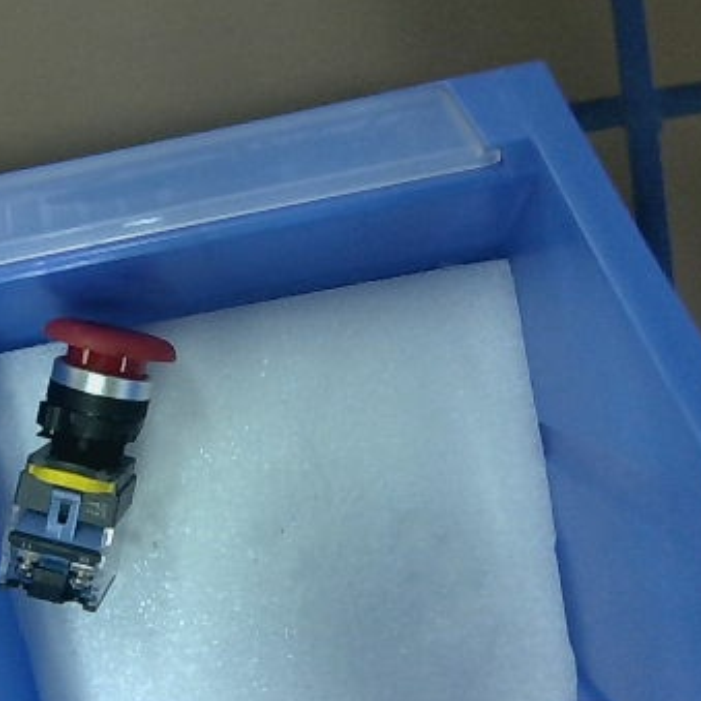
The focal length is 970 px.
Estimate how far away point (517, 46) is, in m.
0.294
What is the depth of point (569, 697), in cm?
29.8
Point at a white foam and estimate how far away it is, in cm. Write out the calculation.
Position in the image: (319, 673)
Edge pixels: (30, 647), (555, 569)
Span in pixels = √((555 − 30)² + (647 − 569)²) = 531 px
True span ≈ 16.5 cm
Distance from the camera = focal length × true span ÷ span in pixels = 970 × 16.5 ÷ 531 = 30.1 cm
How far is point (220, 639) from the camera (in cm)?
30.2
